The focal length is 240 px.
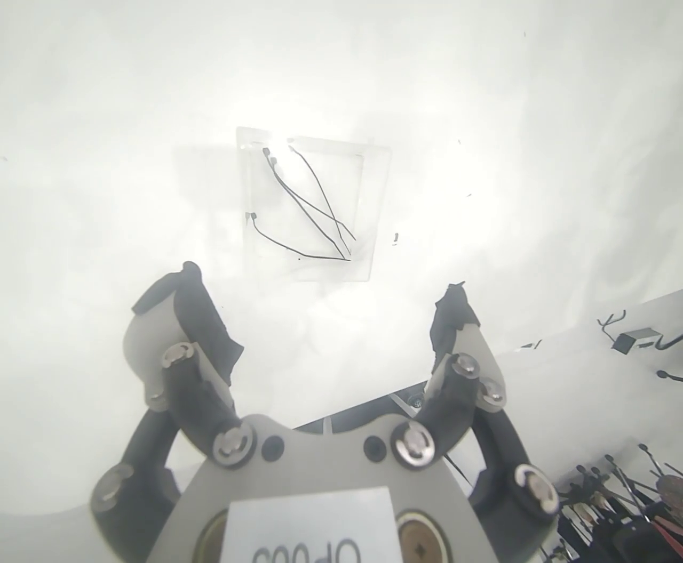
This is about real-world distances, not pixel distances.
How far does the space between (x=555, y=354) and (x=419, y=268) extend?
189.3 cm

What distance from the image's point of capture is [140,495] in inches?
2.45

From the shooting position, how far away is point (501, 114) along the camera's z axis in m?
0.20

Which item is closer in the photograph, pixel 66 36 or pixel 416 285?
pixel 66 36

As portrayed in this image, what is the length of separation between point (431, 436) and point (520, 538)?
0.03m

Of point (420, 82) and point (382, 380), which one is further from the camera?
point (382, 380)

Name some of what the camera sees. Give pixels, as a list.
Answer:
- clear tray [376, 212]

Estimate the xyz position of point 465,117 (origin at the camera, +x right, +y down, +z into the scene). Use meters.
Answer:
(0.109, -0.130, 0.190)

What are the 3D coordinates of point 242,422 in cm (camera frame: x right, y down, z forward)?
(-2.3, 3.8, 6.3)

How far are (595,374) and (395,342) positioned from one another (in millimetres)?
2370

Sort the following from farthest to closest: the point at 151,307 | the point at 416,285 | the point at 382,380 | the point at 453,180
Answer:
the point at 382,380 → the point at 416,285 → the point at 453,180 → the point at 151,307

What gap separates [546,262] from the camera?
271 mm

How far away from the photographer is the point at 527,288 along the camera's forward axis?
282 mm

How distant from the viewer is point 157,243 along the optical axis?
180 millimetres

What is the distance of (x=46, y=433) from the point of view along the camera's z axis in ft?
0.74

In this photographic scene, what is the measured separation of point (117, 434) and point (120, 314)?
0.14 metres

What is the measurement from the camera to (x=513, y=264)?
0.862ft

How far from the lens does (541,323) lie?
314mm
